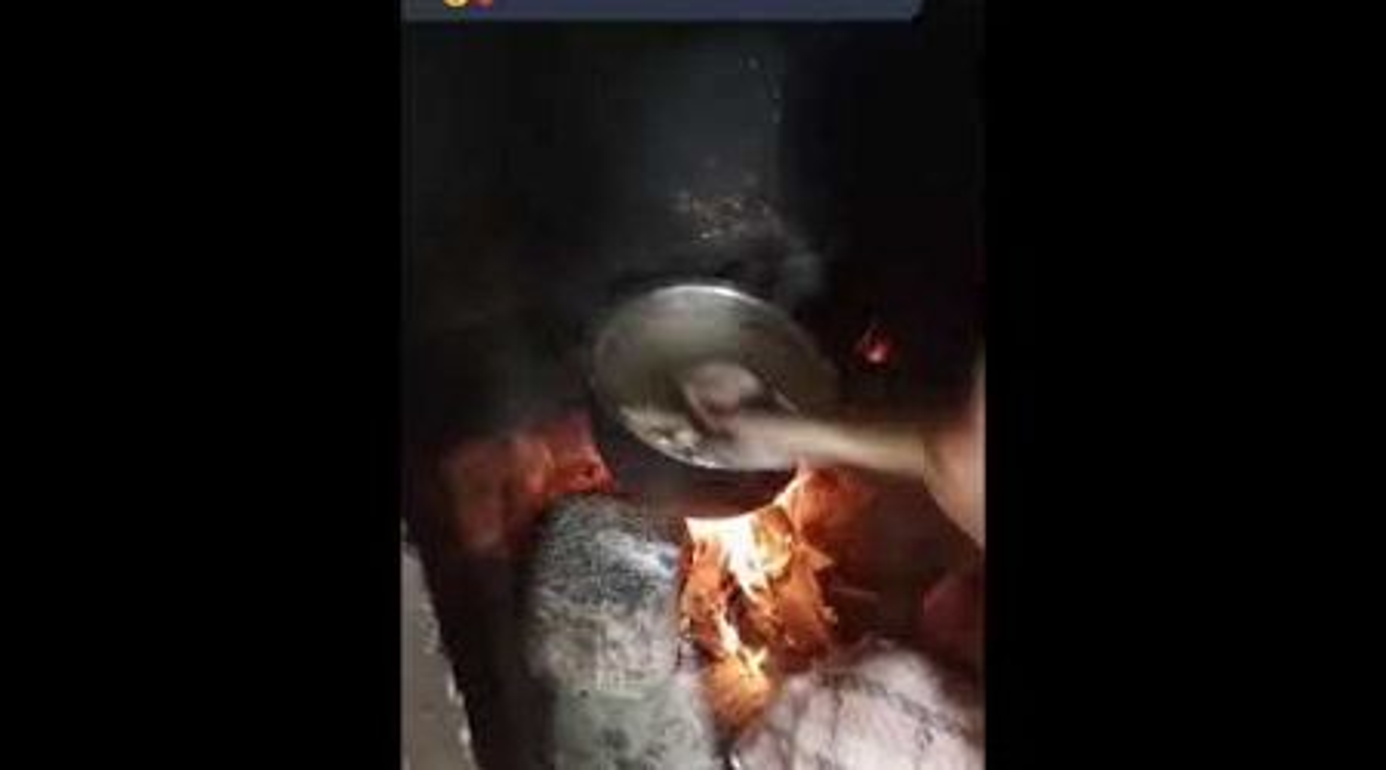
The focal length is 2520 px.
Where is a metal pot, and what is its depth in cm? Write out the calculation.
Location: (657, 371)
Edge pixels: (617, 478), (771, 306)
Apparent size = √((771 − 617)² + (478 − 306)²) = 231 px
Real size ≈ 26.0 cm
Depth = focal length × real size ÷ apparent size = 2520 × 26.0 ÷ 231 = 283.6 cm
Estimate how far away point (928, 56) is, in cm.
281.7
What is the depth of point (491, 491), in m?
2.811
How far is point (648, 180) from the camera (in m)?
2.818
